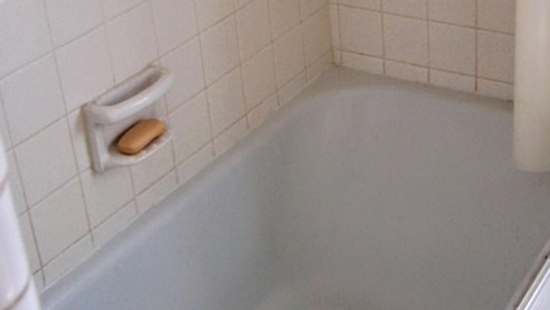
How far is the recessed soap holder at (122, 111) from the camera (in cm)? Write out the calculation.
Edges: (84, 130), (174, 76)
Physical span ≈ 17.2 cm
Span in pixels = sqrt((174 - 84)^2 + (130 - 76)^2) = 105 px
Focal length ≈ 940 px
Depth = focal length * physical span / span in pixels = 940 * 17.2 / 105 = 154.0 cm
